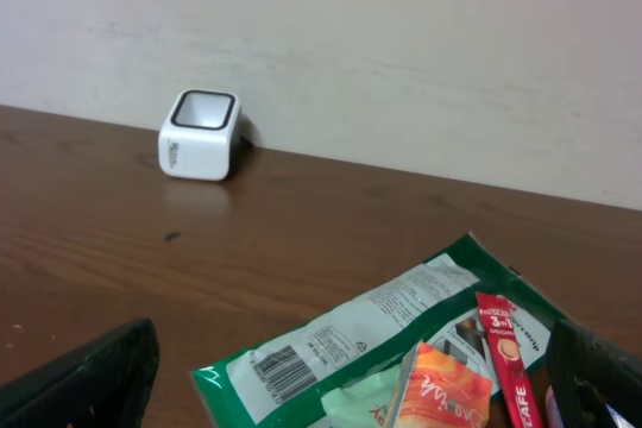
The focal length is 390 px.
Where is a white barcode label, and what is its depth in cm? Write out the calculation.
Location: (284, 372)
Edge pixels: (266, 386), (302, 361)
Size in the image = √((302 − 266)² + (386 − 361)²) = 44 px
Real size ≈ 2.8 cm
Depth = focal length × real size ÷ size in the image = 390 × 2.8 ÷ 44 = 24.8 cm
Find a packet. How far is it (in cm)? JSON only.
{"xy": [492, 303], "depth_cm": 31.4}
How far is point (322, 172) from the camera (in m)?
0.572
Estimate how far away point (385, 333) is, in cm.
29.6
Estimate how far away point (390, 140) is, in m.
0.601
